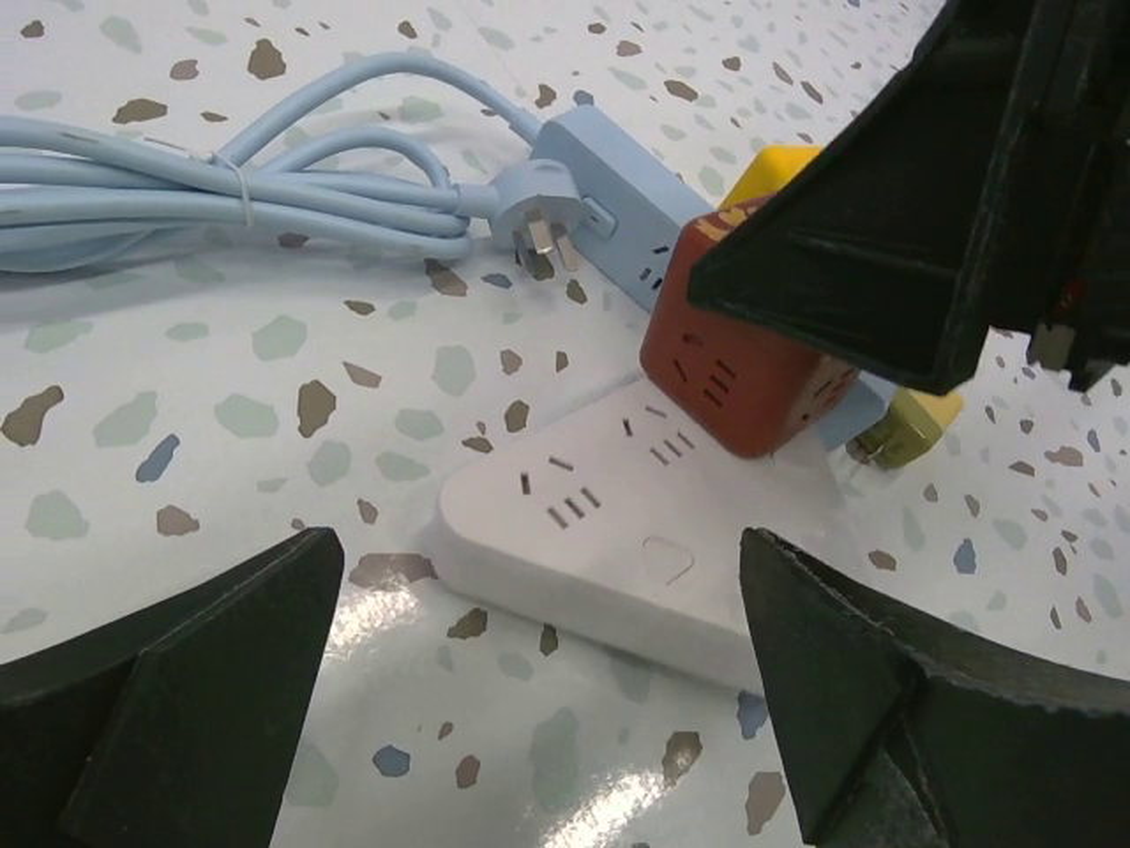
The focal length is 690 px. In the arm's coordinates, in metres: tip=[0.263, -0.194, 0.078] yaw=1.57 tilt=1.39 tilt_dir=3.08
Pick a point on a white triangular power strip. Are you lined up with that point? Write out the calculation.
White triangular power strip: at (597, 529)
Going straight down, the gripper lands at: (469, 625)
Gap right in the image ≈ 0.028 m
Gap up in the image ≈ 0.021 m
Image right, in the arm's axes = (cos(yaw), sin(yaw)) = (cos(1.57), sin(1.57)) = (0.001, 1.000)
Image up, in the arm's axes = (-sin(yaw), cos(yaw)) = (-1.000, 0.001)
Move = gap right * image right + gap up * image up = 0.028 * (0.001, 1.000) + 0.021 * (-1.000, 0.001) = (-0.021, 0.028) m
New position = tip + move = (0.263, -0.194) + (-0.021, 0.028) = (0.242, -0.166) m
Distance to move = sqrt((-0.021)^2 + 0.028^2) = 0.035 m
Lined up (within 0.02 m)? 0.035 >= 0.02, so no
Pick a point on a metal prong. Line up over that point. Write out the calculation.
Metal prong: at (539, 230)
Going straight down, the gripper lands at: (469, 625)
Gap right in the image ≈ 0.008 m
Gap up in the image ≈ 0.134 m
Image right, in the arm's axes = (cos(yaw), sin(yaw)) = (cos(1.57), sin(1.57)) = (0.001, 1.000)
Image up, in the arm's axes = (-sin(yaw), cos(yaw)) = (-1.000, 0.001)
Move = gap right * image right + gap up * image up = 0.008 * (0.001, 1.000) + 0.134 * (-1.000, 0.001) = (-0.134, 0.008) m
New position = tip + move = (0.263, -0.194) + (-0.134, 0.008) = (0.129, -0.186) m
Distance to move = sqrt((-0.134)^2 + 0.008^2) = 0.134 m
Lined up to begin with (within 0.02 m)? 0.134 >= 0.02, so no
